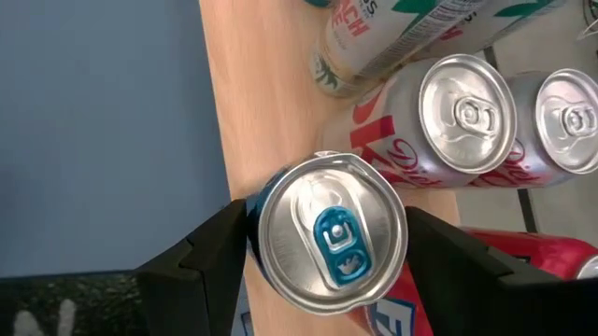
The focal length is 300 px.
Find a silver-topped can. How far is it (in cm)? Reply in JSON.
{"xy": [553, 155], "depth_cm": 14.5}
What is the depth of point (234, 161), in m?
0.22
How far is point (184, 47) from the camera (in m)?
0.37
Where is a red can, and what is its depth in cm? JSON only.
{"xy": [563, 256], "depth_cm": 15.4}
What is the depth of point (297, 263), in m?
0.11
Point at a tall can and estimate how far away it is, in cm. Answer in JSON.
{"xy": [428, 127], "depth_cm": 12.7}
